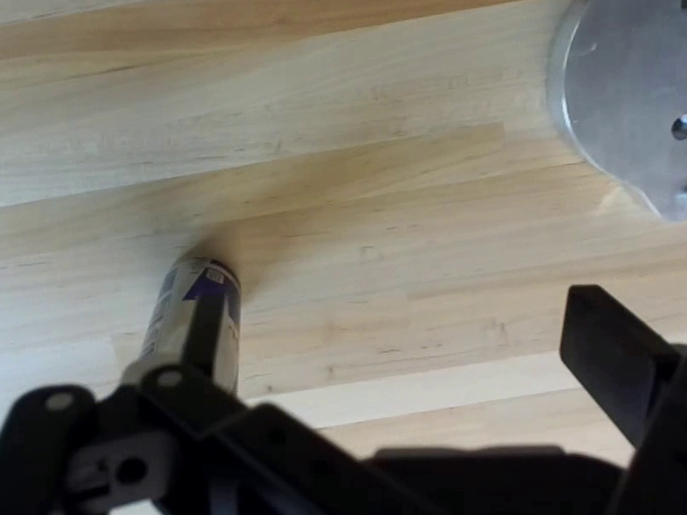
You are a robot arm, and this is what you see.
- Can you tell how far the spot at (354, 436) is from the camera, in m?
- Roughly 0.467 m.
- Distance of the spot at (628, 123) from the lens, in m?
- Roughly 0.379 m.
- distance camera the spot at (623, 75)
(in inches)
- Roughly 14.5 in.
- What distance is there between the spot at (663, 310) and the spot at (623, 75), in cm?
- Roughly 17.5 cm.
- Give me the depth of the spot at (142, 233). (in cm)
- Roughly 38.4 cm.
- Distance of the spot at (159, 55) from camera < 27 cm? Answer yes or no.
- No.
